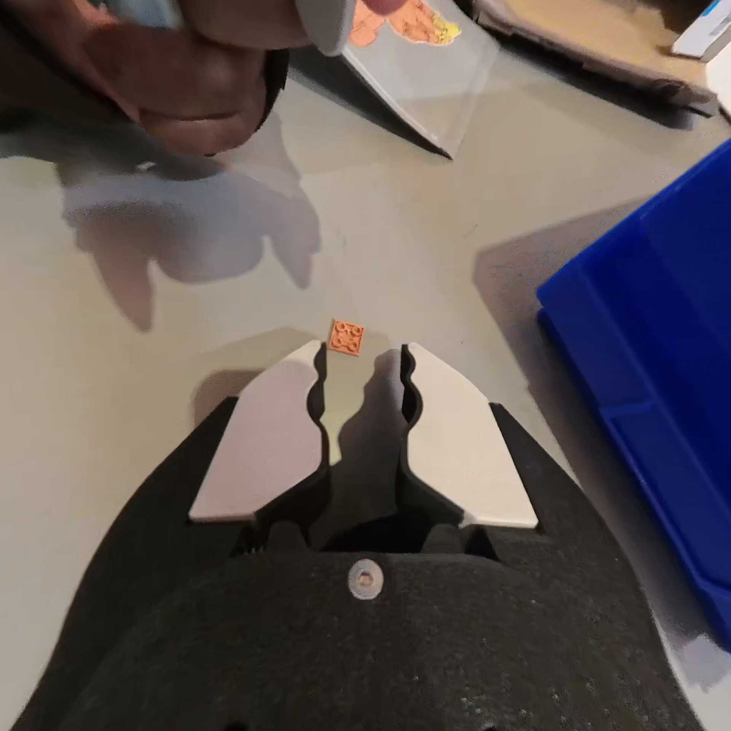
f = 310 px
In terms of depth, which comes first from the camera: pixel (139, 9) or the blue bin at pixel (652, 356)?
Pixel (139, 9)

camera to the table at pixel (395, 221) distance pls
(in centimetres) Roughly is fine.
18 cm

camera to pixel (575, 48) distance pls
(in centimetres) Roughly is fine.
22 cm

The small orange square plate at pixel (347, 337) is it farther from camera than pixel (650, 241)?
Yes

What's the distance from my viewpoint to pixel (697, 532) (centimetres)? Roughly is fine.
12 cm

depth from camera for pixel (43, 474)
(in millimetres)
122 mm

